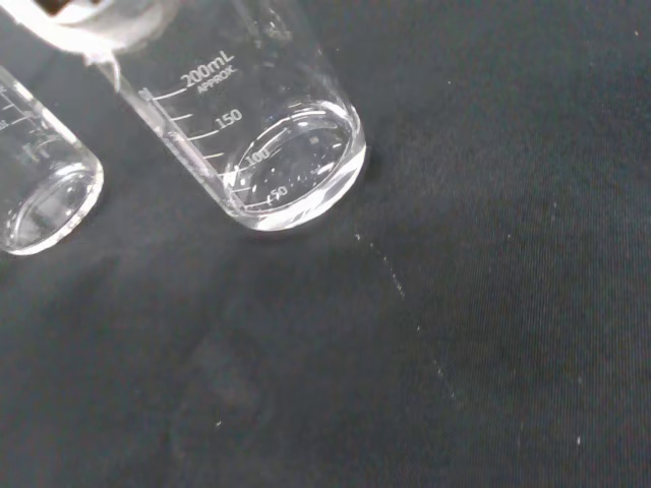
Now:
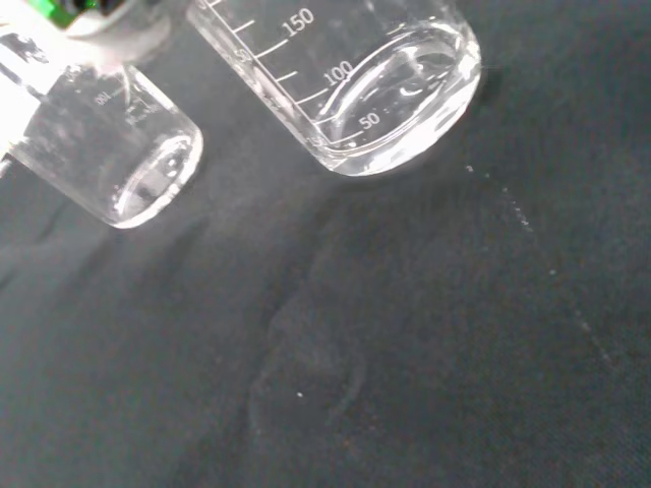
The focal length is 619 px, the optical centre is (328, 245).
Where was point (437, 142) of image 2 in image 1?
[331, 209]
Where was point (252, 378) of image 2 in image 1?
[173, 408]
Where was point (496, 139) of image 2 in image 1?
[378, 214]
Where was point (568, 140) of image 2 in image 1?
[430, 224]
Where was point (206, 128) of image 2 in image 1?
[106, 160]
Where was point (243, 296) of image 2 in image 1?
[159, 332]
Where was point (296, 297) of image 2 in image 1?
[211, 336]
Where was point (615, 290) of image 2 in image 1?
[460, 346]
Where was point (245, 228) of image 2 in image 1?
[157, 267]
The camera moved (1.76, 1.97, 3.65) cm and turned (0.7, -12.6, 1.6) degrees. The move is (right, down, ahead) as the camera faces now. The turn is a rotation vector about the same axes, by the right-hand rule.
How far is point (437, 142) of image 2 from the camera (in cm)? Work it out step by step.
In image 1: (331, 209)
Lens distortion: small
Corrected for the turn = (331, 209) rotated by (-0.7, 12.6, -1.6) degrees = (469, 214)
Disparity in y = 214 - 142 = 72 px
Pixels from centre = 214 - 245 = -31 px
Depth = (focal length × move down - pixels from centre × move ahead) / disparity = (619 × 1.97 - (-31) × 3.65) / 72 = (1219.43 - (-113.15)) / 72 = 1332.58 / 72 = 18.5 cm
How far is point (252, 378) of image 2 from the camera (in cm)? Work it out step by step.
In image 1: (173, 408)
Lens distortion: small
Corrected for the turn = (173, 408) rotated by (-0.7, 12.6, -1.6) degrees = (317, 414)
Disparity in x = 317 - 252 = 65 px
Pixels from centre = 317 - 328 = -11 px
Depth = (focal length × move right - pixels from centre × move ahead) / disparity = (619 × 1.76 - (-11) × 3.65) / 65 = (1089.44 - (-40.15)) / 65 = 1129.59 / 65 = 17.4 cm
